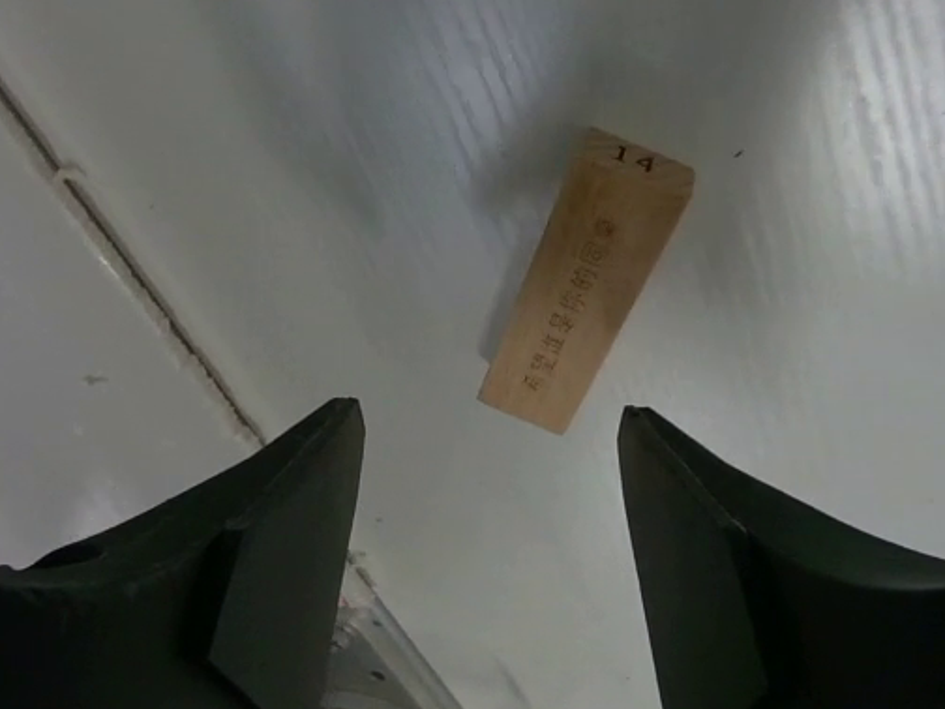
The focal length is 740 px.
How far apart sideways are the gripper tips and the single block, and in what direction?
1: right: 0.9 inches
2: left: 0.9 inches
1
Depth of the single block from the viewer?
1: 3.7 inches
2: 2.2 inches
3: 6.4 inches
3
